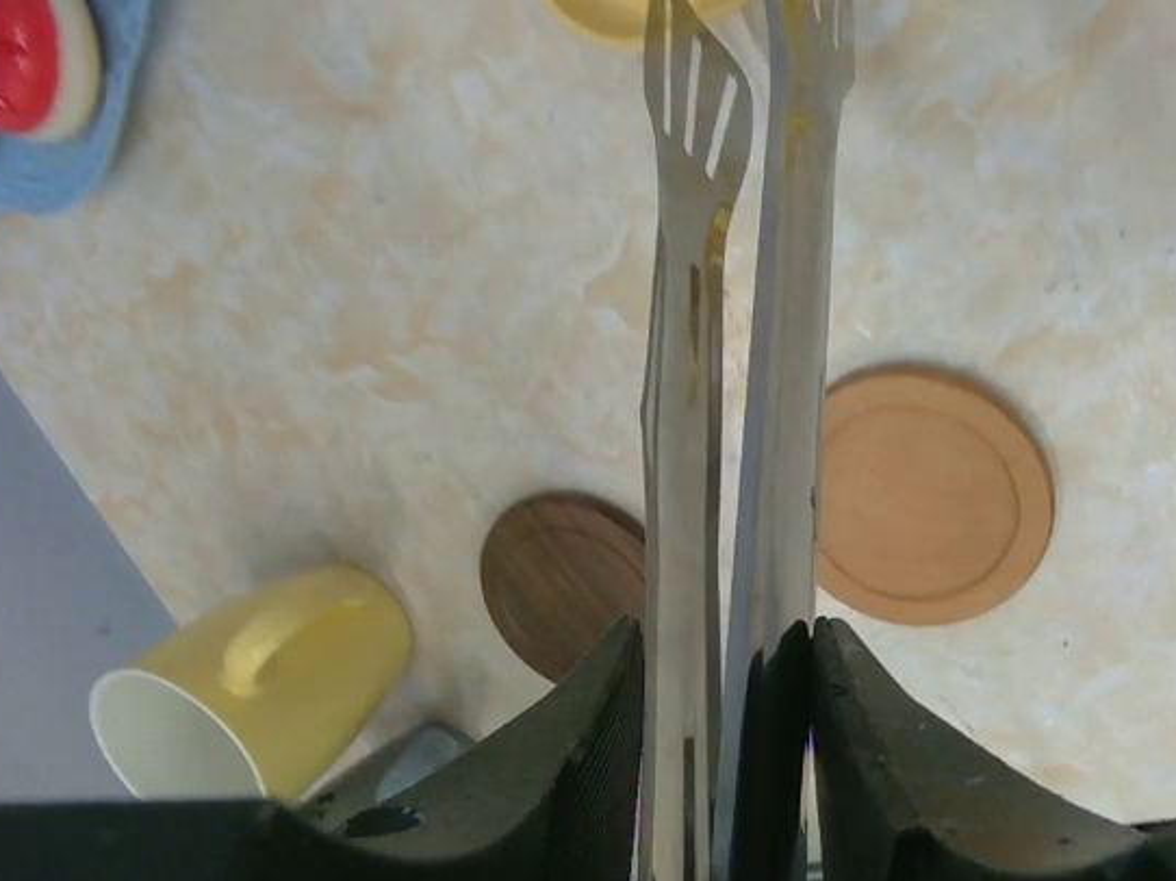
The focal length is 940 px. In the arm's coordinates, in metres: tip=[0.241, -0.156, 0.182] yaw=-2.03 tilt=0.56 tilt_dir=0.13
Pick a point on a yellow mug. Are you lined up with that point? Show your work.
Yellow mug: pixel (224, 721)
Going straight down, the gripper lands at: (904, 387)
Error right in the picture ≈ -0.209 m
Error up in the picture ≈ -0.112 m
Picture right, in the arm's axes = (cos(yaw), sin(yaw)) = (cos(-2.03), sin(-2.03)) = (-0.443, -0.896)
Picture up, in the arm's axes = (-sin(yaw), cos(yaw)) = (0.896, -0.443)
Move = error right × picture right + error up × picture up = -0.209 × (-0.443, -0.896) + (-0.112) × (0.896, -0.443) = (-0.008, 0.237) m
Target = tip + move = (0.241, -0.156) + (-0.008, 0.237) = (0.233, 0.081) m
Distance to move = √((-0.008)² + 0.237²) = 0.237 m
Lined up (within 0.02 m)? 0.237 ≥ 0.02, so no
